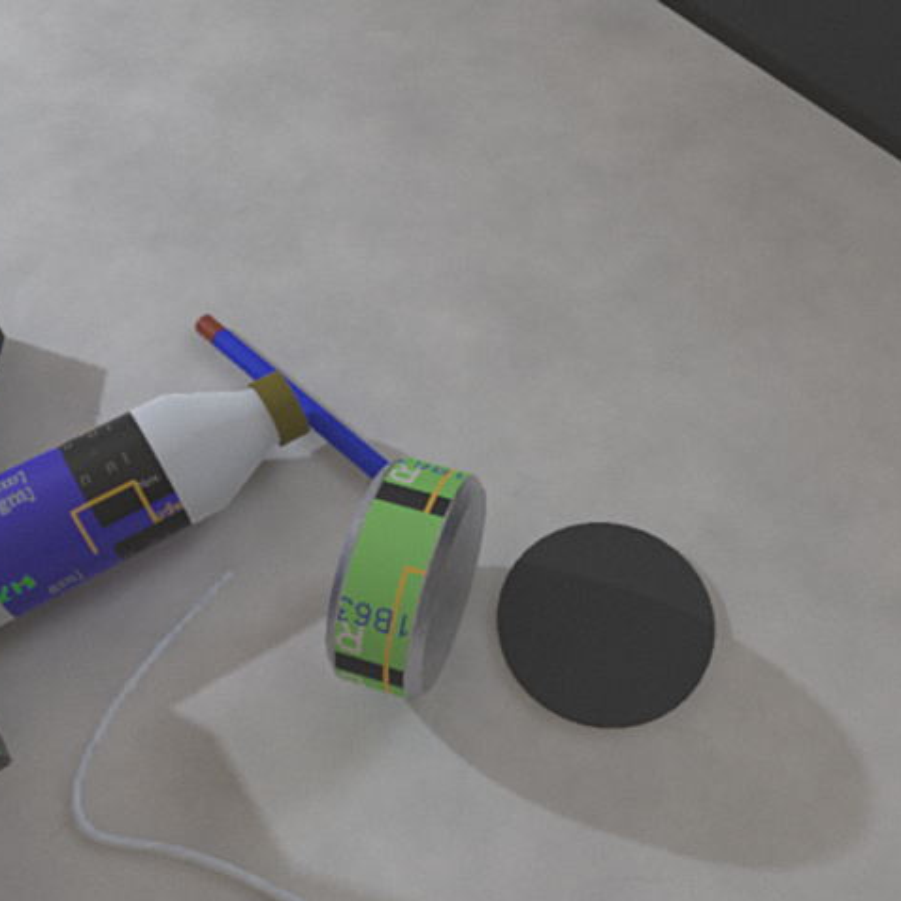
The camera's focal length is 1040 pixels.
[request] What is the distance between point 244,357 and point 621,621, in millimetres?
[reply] Roughly 209 millimetres
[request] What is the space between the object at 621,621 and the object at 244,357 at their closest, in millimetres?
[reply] Roughly 51 millimetres
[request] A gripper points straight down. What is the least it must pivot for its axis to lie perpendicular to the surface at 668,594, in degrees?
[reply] Roughly 0 deg
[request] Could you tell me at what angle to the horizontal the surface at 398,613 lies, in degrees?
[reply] Roughly 40 deg
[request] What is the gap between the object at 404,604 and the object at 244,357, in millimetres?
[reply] Roughly 20 millimetres
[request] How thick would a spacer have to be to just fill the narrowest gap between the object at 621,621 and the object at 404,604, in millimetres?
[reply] Roughly 12 millimetres
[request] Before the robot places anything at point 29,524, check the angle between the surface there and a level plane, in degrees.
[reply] Roughly 28 deg
